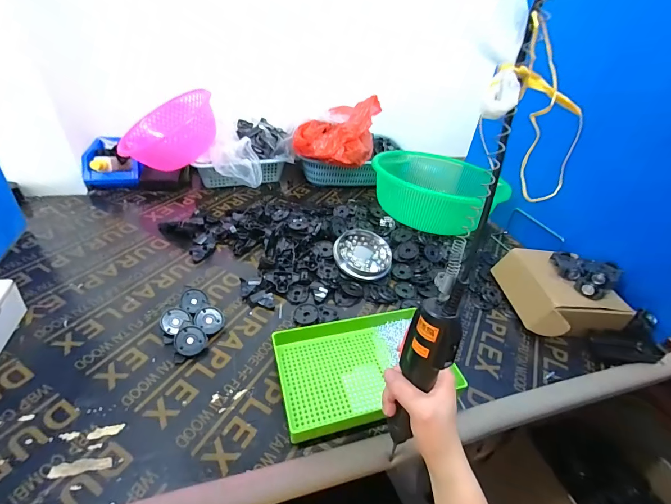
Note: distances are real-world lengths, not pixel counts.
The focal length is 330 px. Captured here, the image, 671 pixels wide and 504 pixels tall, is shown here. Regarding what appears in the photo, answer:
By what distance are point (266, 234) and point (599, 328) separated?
0.632 metres

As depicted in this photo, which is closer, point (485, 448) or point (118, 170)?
point (118, 170)

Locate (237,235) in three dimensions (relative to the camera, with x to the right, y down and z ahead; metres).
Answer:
(-0.210, -0.034, 0.704)

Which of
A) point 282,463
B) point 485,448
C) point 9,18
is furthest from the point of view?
point 485,448

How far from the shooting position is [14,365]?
17.66 inches

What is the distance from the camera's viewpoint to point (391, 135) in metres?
1.034

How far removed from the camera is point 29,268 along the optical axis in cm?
59.5

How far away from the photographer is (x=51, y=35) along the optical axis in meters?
0.718

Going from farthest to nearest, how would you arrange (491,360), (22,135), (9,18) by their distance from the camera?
(22,135)
(9,18)
(491,360)

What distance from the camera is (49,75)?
2.438 ft

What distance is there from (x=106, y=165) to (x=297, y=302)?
60.8 cm

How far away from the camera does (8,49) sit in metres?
0.656

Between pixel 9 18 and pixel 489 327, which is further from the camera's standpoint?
pixel 9 18

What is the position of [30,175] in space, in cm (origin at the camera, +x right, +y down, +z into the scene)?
(-73.0, -18.2, 78.6)

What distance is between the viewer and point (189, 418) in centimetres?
41.6

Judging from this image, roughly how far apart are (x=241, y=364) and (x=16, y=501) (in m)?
0.255

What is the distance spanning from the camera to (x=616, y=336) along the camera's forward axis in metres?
0.558

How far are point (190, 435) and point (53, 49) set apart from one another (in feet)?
2.874

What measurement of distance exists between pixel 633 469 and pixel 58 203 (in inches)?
63.83

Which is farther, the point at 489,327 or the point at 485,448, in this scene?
the point at 485,448

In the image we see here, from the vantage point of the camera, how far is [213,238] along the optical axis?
2.306 feet

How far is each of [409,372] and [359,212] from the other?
1.841ft

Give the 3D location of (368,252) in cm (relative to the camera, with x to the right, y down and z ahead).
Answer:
(7.0, 0.2, 69.0)
